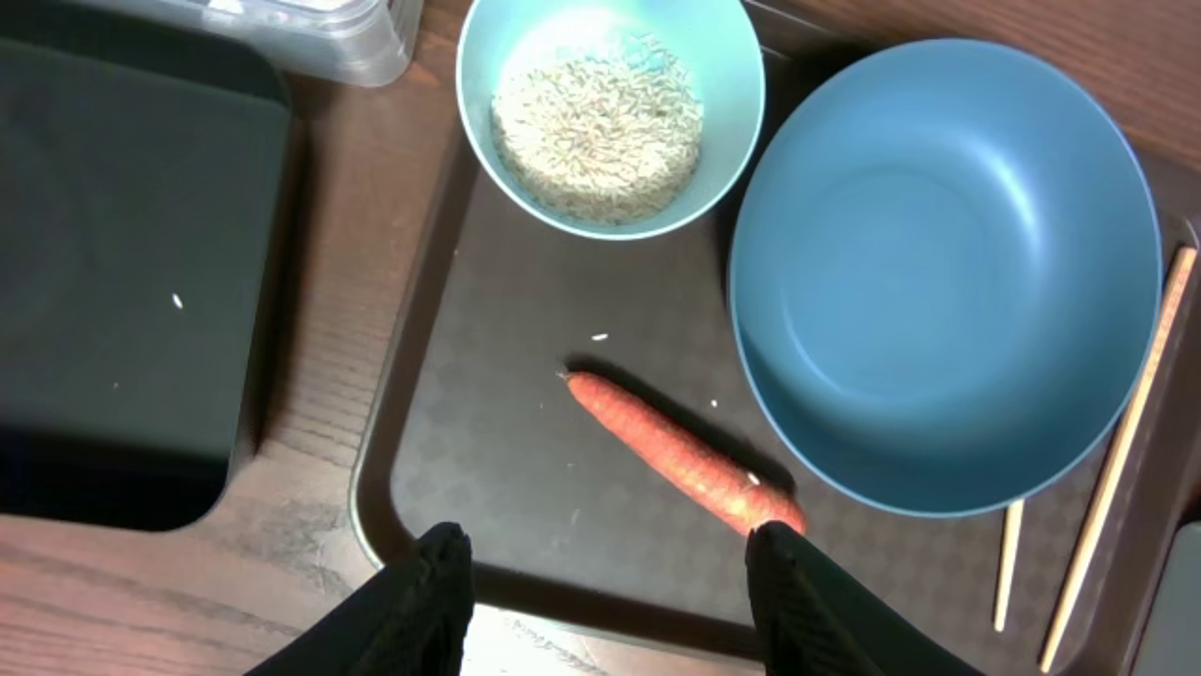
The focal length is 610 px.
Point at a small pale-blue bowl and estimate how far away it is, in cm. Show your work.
Position in the image: (695, 40)
Edge pixels: (462, 120), (760, 120)
Span in pixels = 760 - 462 = 298 px
Real span ≈ 11.7 cm
Depth = focal length · real span / span in pixels = 610 · 11.7 / 298 = 23.9 cm
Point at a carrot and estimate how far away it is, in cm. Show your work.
Position in the image: (747, 504)
Edge pixels: (668, 477), (695, 436)
Span in pixels = √((695 - 668)² + (477 - 436)²) = 49 px
Real span ≈ 2.2 cm
Depth = focal length · real span / span in pixels = 610 · 2.2 / 49 = 27.4 cm
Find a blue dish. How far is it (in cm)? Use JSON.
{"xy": [948, 265], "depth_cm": 30.3}
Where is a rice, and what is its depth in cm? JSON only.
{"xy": [597, 111], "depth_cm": 26.3}
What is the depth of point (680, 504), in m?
0.294
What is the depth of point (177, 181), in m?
0.257
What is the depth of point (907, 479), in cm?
27.7
